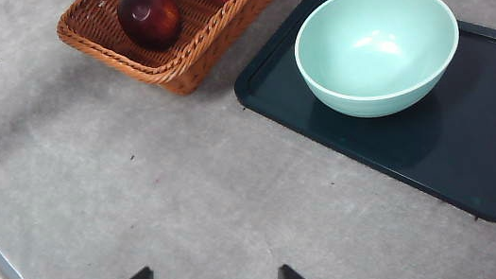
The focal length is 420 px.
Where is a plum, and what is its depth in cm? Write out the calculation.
Pixel: (149, 16)
Edge pixels: (117, 7), (180, 28)
Apparent span = sqrt((180 - 117)^2 + (28 - 7)^2) = 66 px
True span: about 7.0 cm
Depth = focal length * true span / apparent span = 420 * 7.0 / 66 = 44.5 cm
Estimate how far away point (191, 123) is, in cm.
42.9
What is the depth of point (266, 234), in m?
0.345
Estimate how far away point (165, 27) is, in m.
0.455
